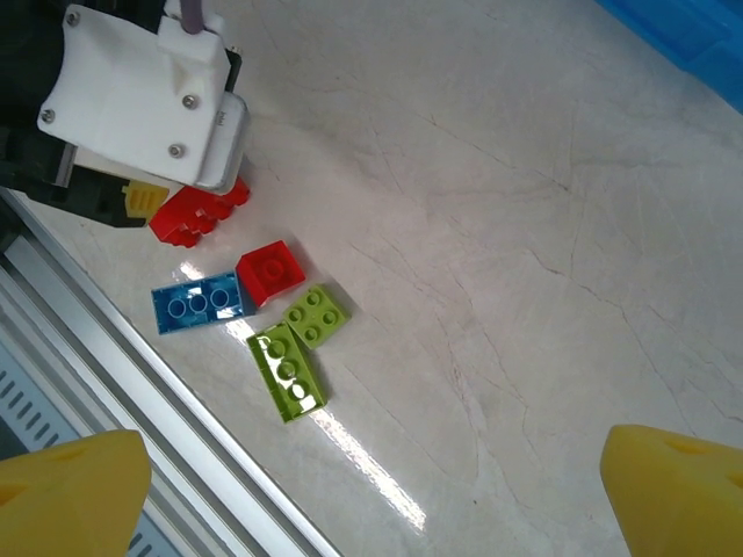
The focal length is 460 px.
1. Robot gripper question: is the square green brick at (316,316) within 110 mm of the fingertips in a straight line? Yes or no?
No
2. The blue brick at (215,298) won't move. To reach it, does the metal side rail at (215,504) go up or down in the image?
Up
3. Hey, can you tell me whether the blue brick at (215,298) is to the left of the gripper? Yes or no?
Yes
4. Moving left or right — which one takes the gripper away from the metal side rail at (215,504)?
Right
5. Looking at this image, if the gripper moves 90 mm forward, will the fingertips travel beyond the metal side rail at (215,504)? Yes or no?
No
